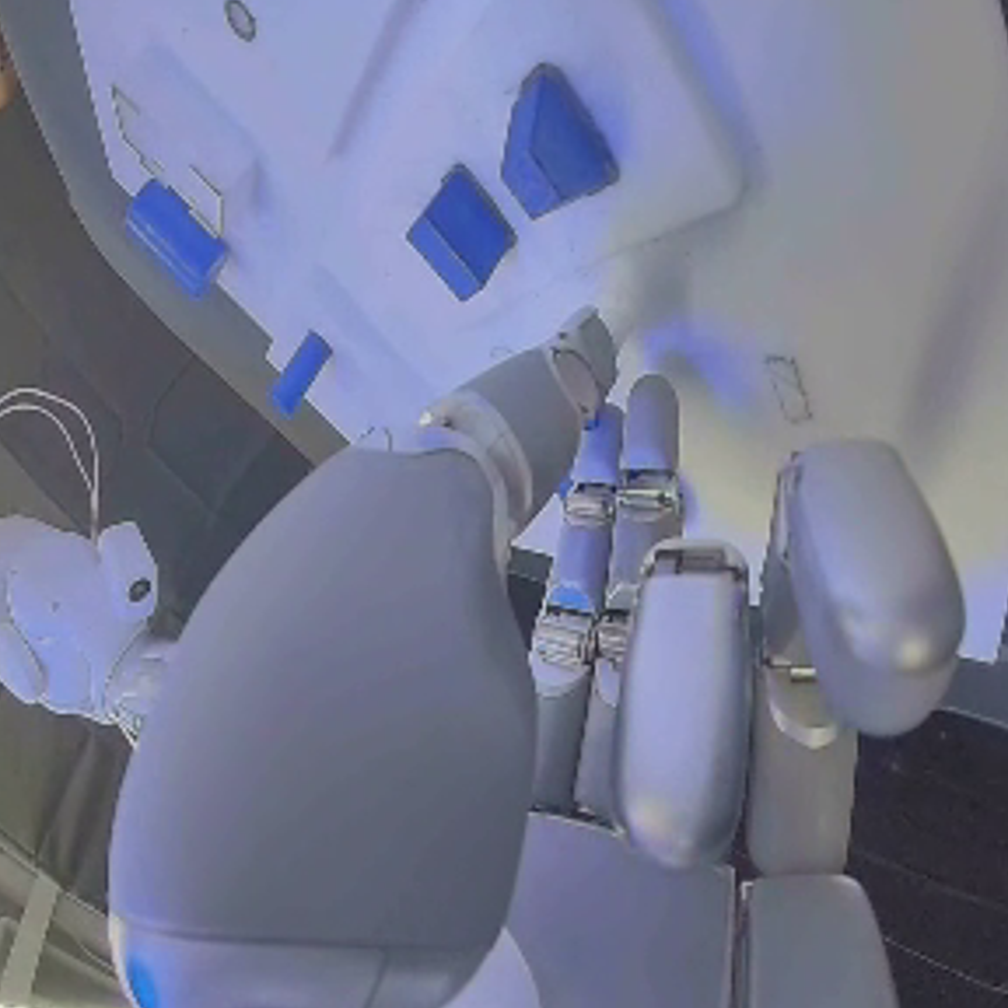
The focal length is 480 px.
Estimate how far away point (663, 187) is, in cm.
8.3
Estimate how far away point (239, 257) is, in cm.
23.5
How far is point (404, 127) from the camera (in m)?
0.111
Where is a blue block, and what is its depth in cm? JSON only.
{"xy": [554, 148], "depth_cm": 7.9}
